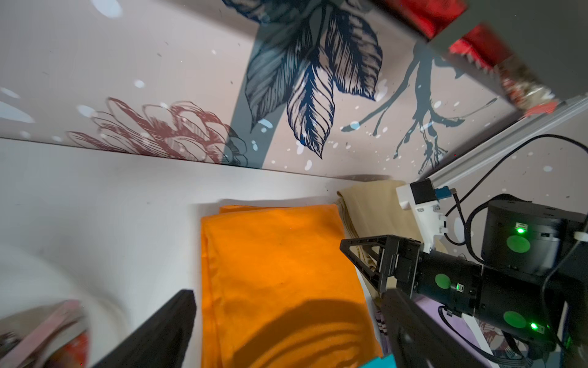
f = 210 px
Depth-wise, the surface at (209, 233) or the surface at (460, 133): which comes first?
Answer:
The surface at (209, 233) is nearer the lens.
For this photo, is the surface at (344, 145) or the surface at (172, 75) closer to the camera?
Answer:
The surface at (172, 75) is nearer the lens.
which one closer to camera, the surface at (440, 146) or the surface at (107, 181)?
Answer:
It looks like the surface at (107, 181) is nearer.
